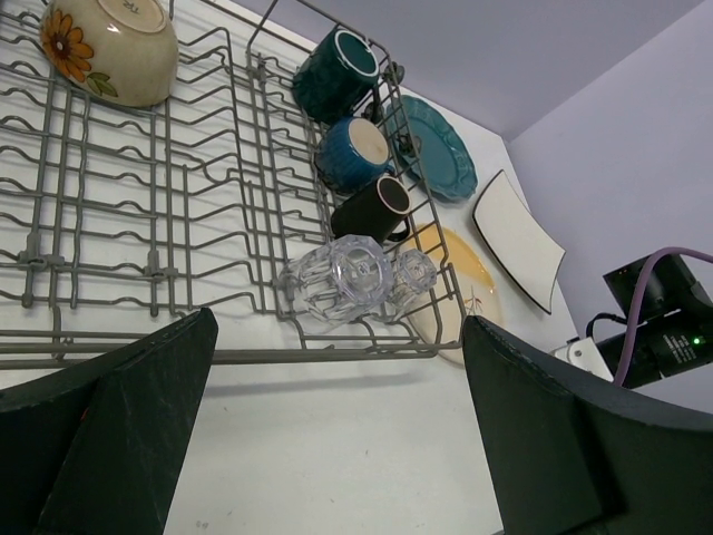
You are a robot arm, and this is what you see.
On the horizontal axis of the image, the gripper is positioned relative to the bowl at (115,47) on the right.
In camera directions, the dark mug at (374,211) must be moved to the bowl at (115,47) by 0.224 m left, 0.125 m up and 0.105 m back.
